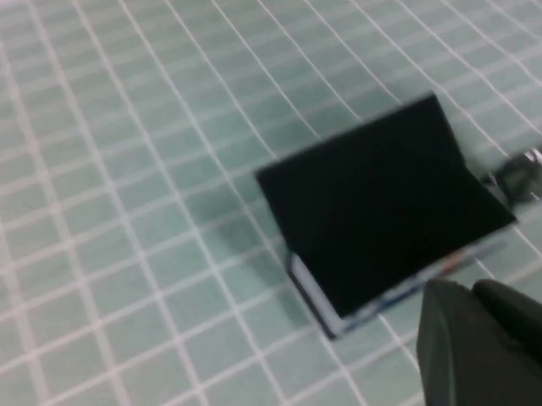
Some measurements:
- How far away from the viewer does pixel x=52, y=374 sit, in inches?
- Roughly 14.4 inches.
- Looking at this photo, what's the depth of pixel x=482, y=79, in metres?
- Approximately 0.537 metres.
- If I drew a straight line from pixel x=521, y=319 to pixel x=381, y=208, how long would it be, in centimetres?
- About 30.3 centimetres, straight-line.
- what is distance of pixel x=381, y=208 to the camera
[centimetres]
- Close to 39.1 centimetres.
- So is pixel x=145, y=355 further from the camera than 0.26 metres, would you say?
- Yes
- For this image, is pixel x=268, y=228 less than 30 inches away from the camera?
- Yes
